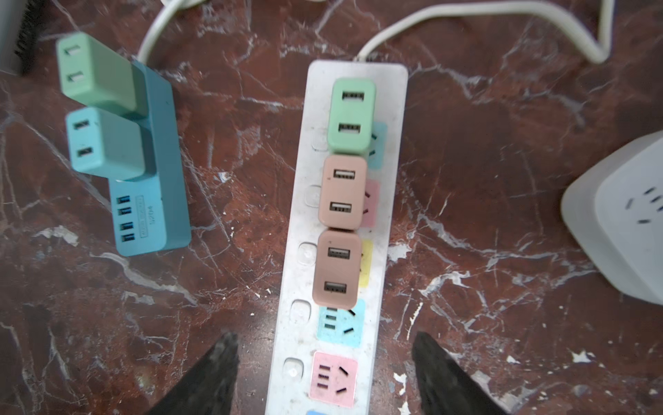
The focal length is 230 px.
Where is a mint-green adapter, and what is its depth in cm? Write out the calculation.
Location: (352, 114)
Edge pixels: (348, 153), (354, 78)
Size in the image = √((354 − 348)² + (153 − 78)²) = 75 px
True size ≈ 4.2 cm
Distance = focal length × true size ÷ size in the image = 230 × 4.2 ÷ 75 = 12.9 cm
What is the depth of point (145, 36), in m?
0.243
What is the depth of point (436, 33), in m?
0.206
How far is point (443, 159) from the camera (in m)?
0.202
